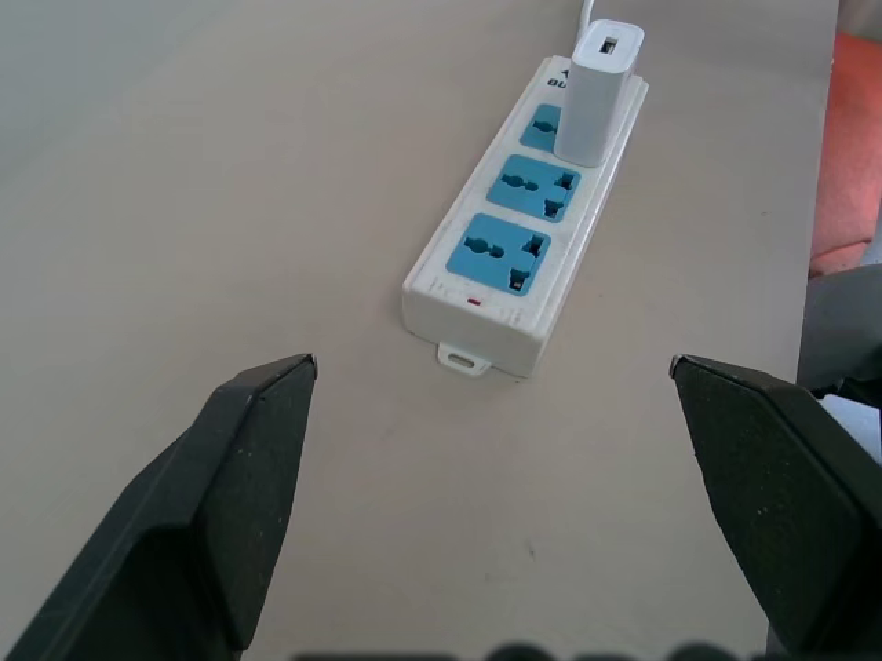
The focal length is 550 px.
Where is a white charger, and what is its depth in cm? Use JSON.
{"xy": [597, 92], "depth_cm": 20.7}
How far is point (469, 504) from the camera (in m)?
0.189
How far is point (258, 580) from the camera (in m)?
0.072
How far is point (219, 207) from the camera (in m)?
0.260
